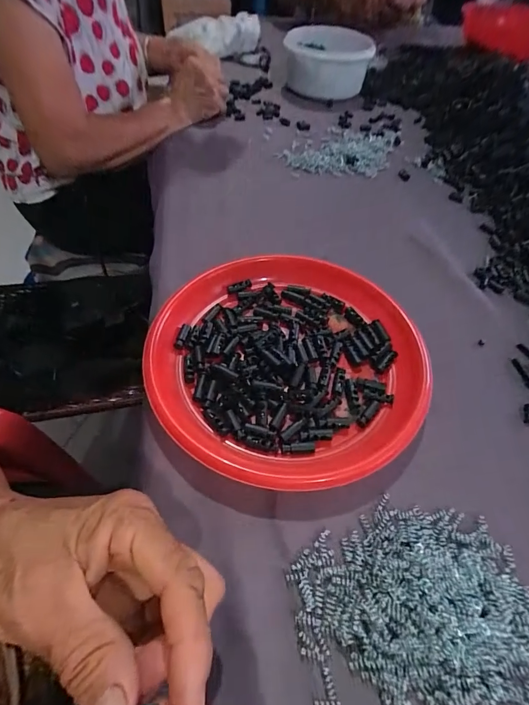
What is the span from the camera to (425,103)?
65.9cm

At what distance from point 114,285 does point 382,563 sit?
20.28 inches

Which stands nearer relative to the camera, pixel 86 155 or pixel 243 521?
pixel 243 521

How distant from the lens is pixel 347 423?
28.2 cm

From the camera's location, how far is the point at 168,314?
32.1cm

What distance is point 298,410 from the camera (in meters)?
0.289

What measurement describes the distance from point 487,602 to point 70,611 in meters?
0.224

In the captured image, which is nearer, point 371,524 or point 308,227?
point 371,524

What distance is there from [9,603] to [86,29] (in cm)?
64.0

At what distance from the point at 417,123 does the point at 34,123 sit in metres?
0.607

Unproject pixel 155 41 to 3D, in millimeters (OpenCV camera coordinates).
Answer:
(-187, -535, 627)

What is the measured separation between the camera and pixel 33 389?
0.503m

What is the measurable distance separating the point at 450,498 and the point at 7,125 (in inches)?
28.56

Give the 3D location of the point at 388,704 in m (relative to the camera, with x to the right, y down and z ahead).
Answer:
(0.065, 0.185, 0.191)

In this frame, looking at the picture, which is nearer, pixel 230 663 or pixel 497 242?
pixel 230 663

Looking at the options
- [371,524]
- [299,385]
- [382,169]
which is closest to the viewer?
[371,524]

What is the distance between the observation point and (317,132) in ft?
2.007

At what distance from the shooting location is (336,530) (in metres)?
0.242

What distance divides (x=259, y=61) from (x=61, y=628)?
3.272 ft

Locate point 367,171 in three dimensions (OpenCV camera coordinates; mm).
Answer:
(153, -269, 540)

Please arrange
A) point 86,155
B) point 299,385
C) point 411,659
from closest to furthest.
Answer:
point 411,659 → point 299,385 → point 86,155

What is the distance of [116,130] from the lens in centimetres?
49.2

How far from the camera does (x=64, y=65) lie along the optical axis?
16.95 inches
